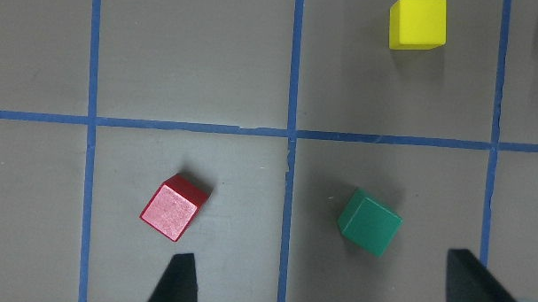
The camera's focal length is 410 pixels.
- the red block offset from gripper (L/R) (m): left by 0.130
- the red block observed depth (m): 0.441
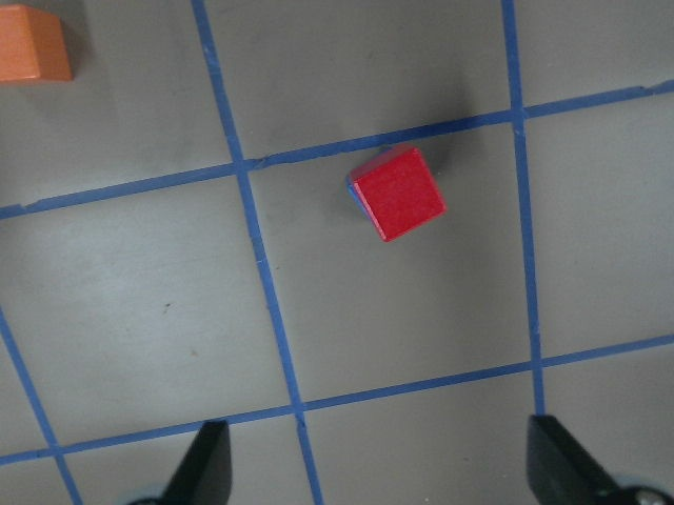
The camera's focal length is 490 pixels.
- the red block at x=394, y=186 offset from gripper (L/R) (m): right by 0.028
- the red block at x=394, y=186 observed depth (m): 0.359
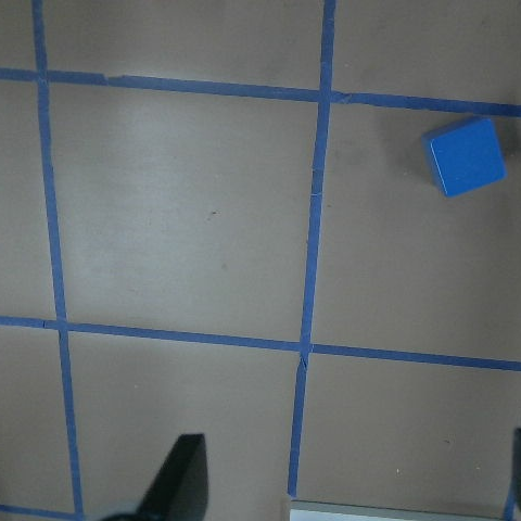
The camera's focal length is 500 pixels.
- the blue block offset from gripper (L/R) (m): right by 0.099
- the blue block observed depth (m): 0.391
